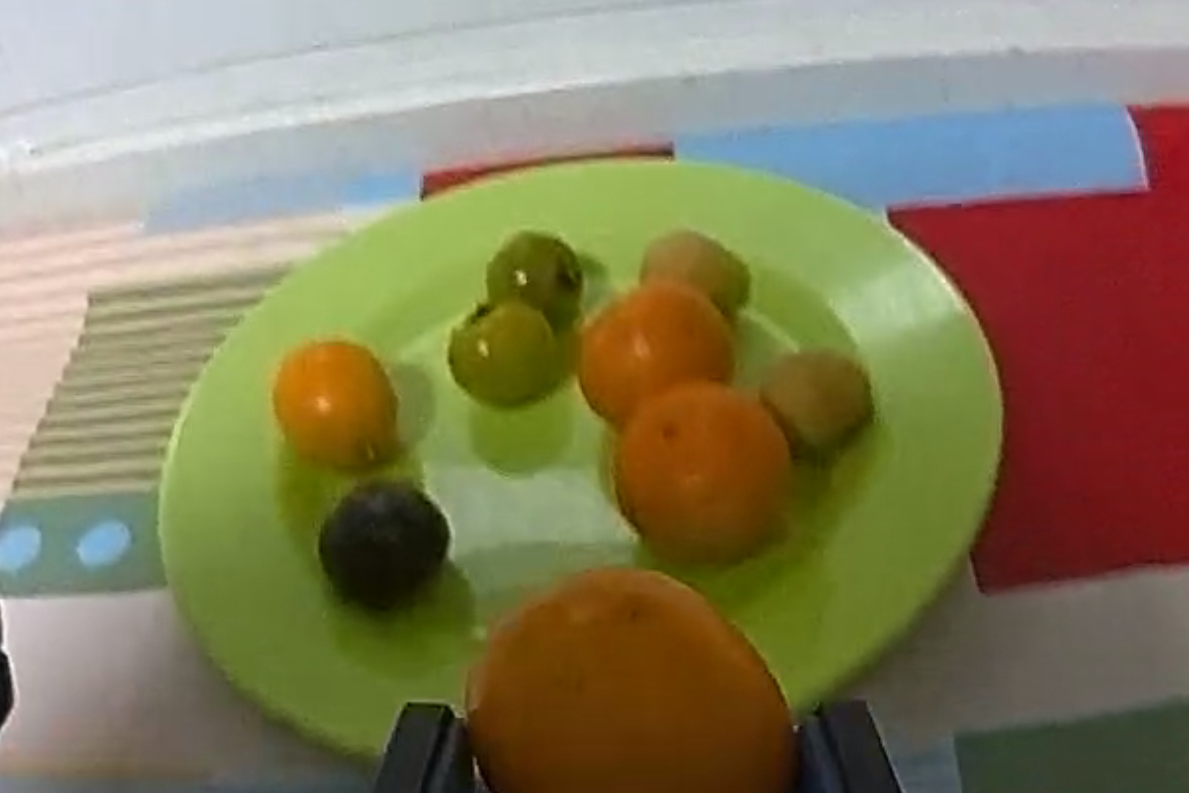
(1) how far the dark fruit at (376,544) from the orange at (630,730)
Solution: Straight line: 17.1 centimeters.
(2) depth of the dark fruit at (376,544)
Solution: The dark fruit at (376,544) sits about 27.5 centimeters away.
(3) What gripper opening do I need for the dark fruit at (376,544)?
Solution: Around 3.1 centimeters, I'd say.
